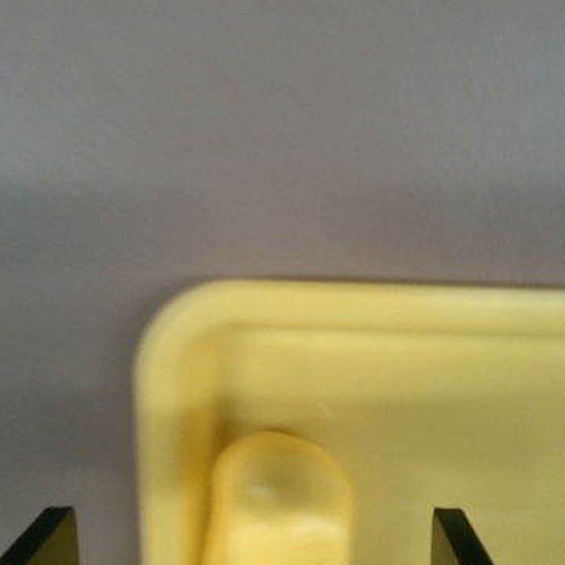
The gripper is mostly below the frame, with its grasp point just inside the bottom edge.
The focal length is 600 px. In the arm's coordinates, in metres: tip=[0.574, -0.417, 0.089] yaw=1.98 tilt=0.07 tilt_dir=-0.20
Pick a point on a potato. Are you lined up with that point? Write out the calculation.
Potato: pixel (275, 547)
Where the gripper would land: (273, 458)
Gap right in the image ≈ 0.002 m
Gap up in the image ≈ -0.029 m
Image right, in the arm's axes = (cos(yaw), sin(yaw)) = (cos(1.98), sin(1.98)) = (-0.398, 0.917)
Image up, in the arm's axes = (-sin(yaw), cos(yaw)) = (-0.917, -0.398)
Move = gap right · image right + gap up · image up = 0.002 · (-0.398, 0.917) + (-0.029) · (-0.917, -0.398) = (0.026, 0.013) m
New position = tip + move = (0.574, -0.417) + (0.026, 0.013) = (0.600, -0.404) m
Distance to move = √(0.026² + 0.013²) = 0.029 m
Lined up (within 0.02 m)? 0.029 ≥ 0.02, so no
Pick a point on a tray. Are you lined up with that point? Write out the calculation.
Tray: pixel (537, 391)
Where the gripper would land: (273, 458)
Gap right in the image ≈ 0.107 m
Gap up in the image ≈ 0.020 m
Image right, in the arm's axes = (cos(yaw), sin(yaw)) = (cos(1.98), sin(1.98)) = (-0.398, 0.917)
Image up, in the arm's axes = (-sin(yaw), cos(yaw)) = (-0.917, -0.398)
Move = gap right · image right + gap up · image up = 0.107 · (-0.398, 0.917) + 0.020 · (-0.917, -0.398) = (-0.061, 0.090) m
New position = tip + move = (0.574, -0.417) + (-0.061, 0.090) = (0.513, -0.327) m
Distance to move = √((-0.061)² + 0.090²) = 0.109 m
Lined up (within 0.02 m)? 0.109 ≥ 0.02, so no
